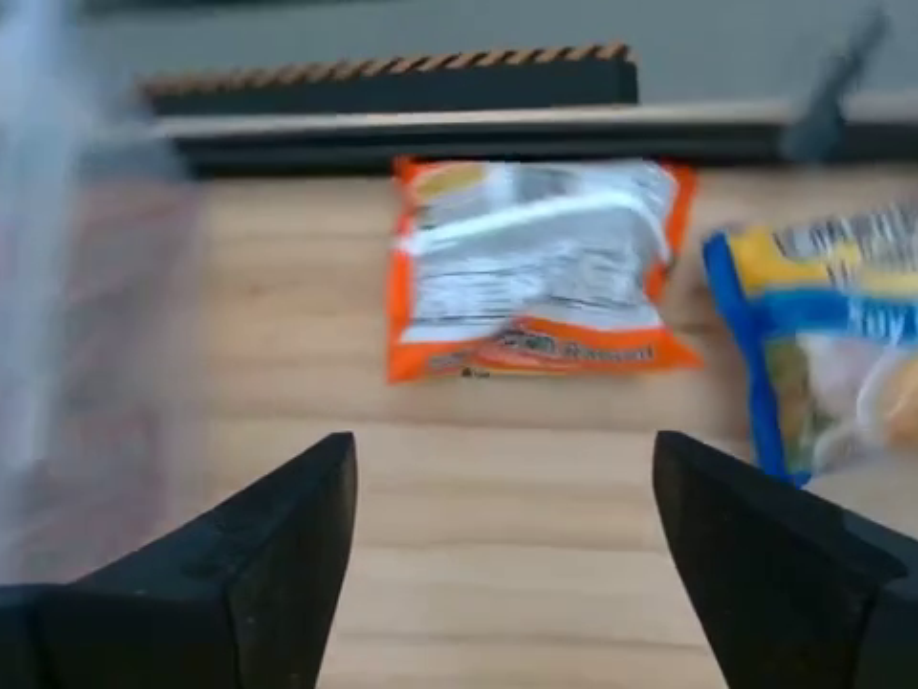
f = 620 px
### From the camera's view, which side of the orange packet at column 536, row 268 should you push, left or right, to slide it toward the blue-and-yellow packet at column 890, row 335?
left

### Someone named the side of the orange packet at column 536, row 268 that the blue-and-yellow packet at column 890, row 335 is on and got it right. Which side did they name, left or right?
right

